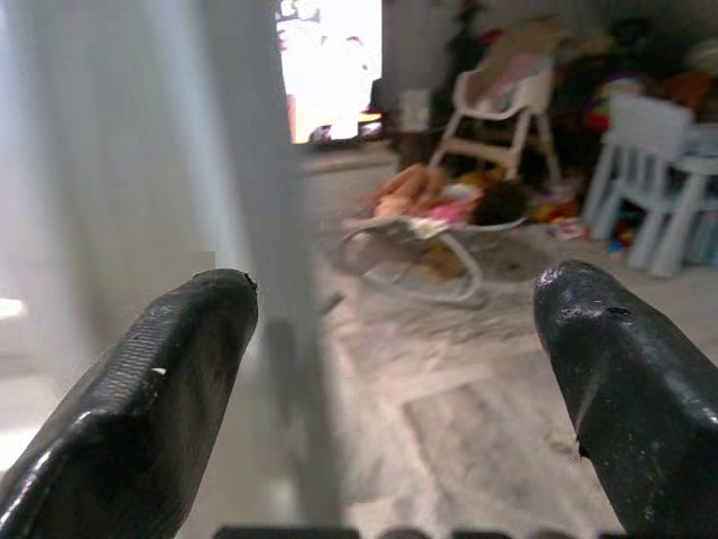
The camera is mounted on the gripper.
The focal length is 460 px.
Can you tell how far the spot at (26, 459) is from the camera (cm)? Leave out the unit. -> 5.4
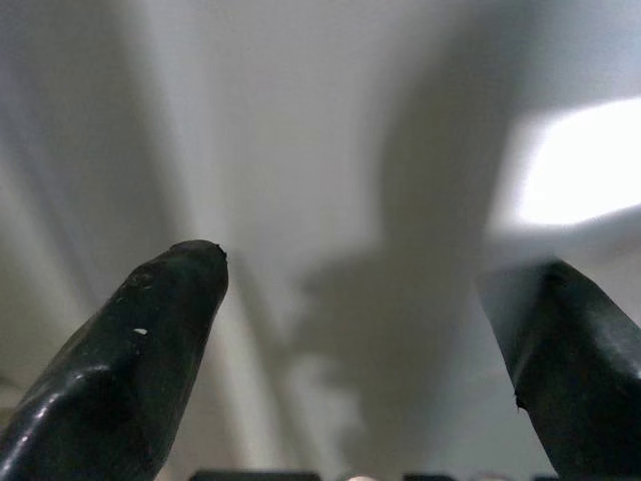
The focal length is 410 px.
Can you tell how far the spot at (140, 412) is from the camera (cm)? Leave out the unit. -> 6.3
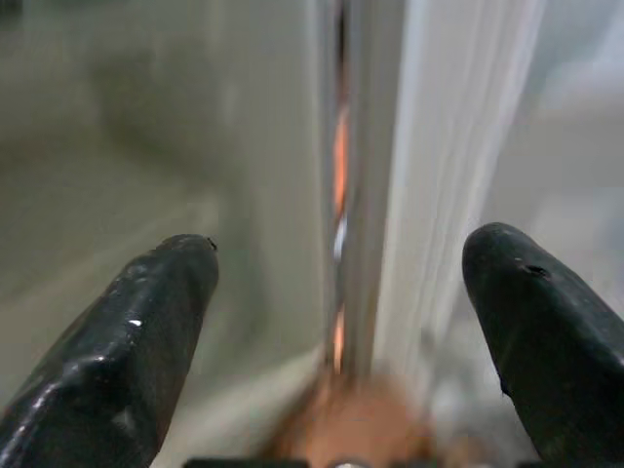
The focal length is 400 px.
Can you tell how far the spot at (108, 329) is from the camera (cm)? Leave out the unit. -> 6.0
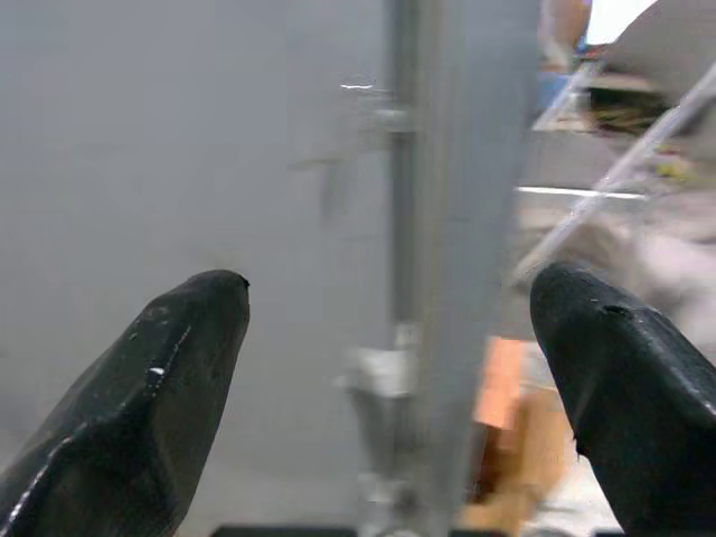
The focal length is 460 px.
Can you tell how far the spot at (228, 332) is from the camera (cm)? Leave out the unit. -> 8.2
